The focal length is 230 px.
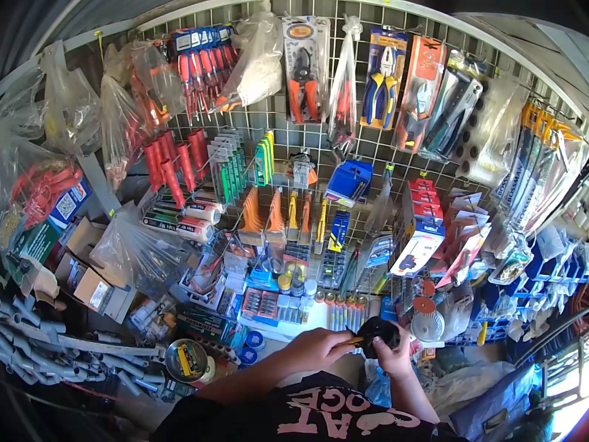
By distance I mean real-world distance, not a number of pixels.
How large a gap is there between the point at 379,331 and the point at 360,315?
95.3 centimetres

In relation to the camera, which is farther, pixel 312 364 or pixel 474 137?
pixel 474 137

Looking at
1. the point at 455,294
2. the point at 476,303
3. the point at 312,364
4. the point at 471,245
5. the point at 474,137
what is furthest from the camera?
the point at 476,303

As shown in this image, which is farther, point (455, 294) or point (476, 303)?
point (476, 303)

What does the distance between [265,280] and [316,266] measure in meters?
0.28

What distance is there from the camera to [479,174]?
0.42 metres

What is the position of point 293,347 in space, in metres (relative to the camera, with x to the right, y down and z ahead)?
(-0.002, 0.237, 0.376)

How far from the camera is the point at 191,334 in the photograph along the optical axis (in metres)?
1.06

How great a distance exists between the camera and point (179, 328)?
3.470 ft

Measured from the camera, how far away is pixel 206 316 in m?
1.06

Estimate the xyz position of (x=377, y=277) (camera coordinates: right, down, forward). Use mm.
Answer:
(445, 304, 1141)

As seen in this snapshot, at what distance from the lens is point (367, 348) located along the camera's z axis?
36.1 centimetres

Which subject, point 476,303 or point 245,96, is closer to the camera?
point 245,96

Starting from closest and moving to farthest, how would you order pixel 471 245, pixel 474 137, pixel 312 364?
1. pixel 312 364
2. pixel 474 137
3. pixel 471 245

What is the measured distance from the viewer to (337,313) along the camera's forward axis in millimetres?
1215

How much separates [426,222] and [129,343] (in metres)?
1.35

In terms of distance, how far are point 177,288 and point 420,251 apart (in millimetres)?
1146

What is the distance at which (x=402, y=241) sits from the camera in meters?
0.56

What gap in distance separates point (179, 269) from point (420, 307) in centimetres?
104.3

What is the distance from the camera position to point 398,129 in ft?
1.61

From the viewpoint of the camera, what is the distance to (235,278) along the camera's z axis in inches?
49.37

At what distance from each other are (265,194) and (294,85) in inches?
17.47

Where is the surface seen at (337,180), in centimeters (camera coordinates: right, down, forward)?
(12.4, -11.6, 63.2)
